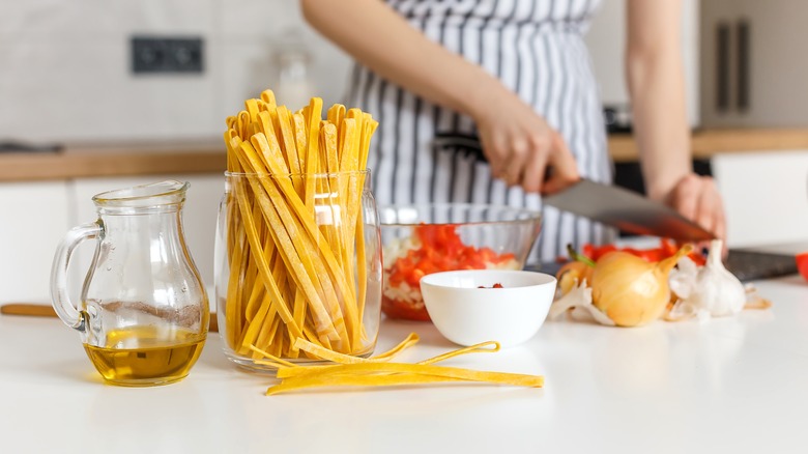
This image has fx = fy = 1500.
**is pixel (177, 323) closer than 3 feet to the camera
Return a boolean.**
False

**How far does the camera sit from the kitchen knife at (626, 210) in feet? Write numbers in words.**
Six feet

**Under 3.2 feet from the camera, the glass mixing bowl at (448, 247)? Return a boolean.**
False

